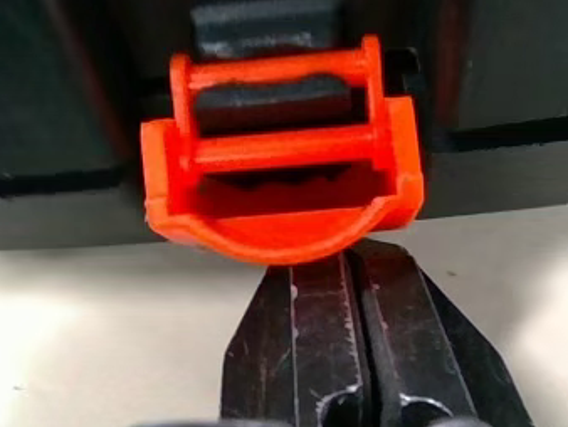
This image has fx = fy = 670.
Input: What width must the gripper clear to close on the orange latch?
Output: 3 centimeters
